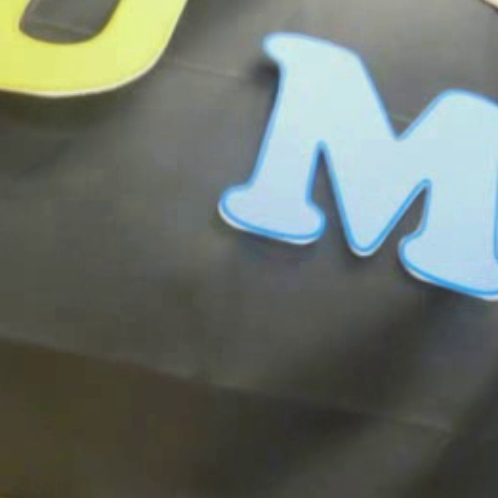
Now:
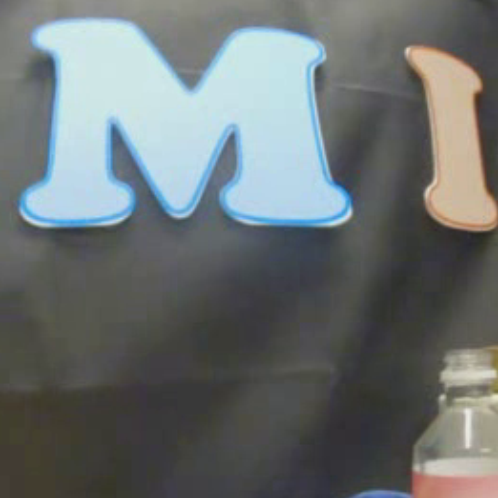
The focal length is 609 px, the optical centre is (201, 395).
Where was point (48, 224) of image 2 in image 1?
[240, 226]
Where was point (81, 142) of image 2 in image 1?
[288, 157]
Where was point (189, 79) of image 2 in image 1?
[398, 124]
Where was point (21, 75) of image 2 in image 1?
[243, 75]
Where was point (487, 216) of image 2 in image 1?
out of view
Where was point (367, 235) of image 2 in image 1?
out of view
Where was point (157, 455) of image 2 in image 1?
[273, 465]
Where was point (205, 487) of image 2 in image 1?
out of view
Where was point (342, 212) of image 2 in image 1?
out of view
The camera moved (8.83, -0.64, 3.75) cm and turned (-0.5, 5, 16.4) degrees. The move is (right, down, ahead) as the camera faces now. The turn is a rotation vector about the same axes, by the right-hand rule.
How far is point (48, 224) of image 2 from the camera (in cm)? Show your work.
Same point in image 1: (240, 226)
Lens distortion: too large to triangulate
Depth by eye ≈ 60.5 cm
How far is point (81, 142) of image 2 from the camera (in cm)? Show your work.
Same point in image 1: (288, 157)
Lens distortion: too large to triangulate
Depth by eye ≈ 61.7 cm
